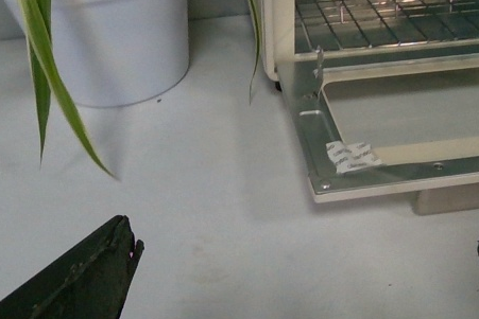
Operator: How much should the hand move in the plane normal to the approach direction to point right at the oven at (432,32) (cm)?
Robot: In gripper coordinates, pointing the fingers straight at the oven at (432,32) calls for a shift of 15.4 centimetres right and 3.1 centimetres down.
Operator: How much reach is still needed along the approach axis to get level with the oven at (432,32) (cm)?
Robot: The along-axis distance from the fingertips to the oven at (432,32) works out to 32.4 centimetres.
